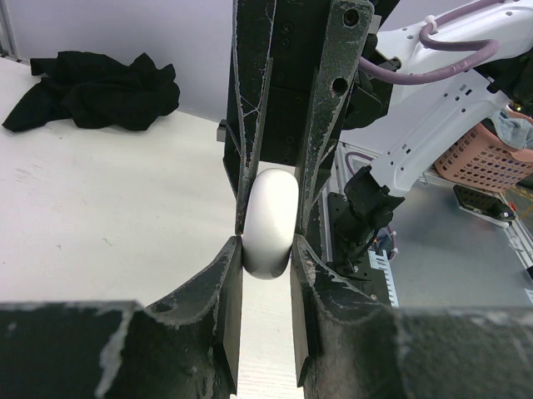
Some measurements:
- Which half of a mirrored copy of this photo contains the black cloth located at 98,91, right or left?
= right
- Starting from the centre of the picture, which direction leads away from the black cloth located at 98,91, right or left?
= right
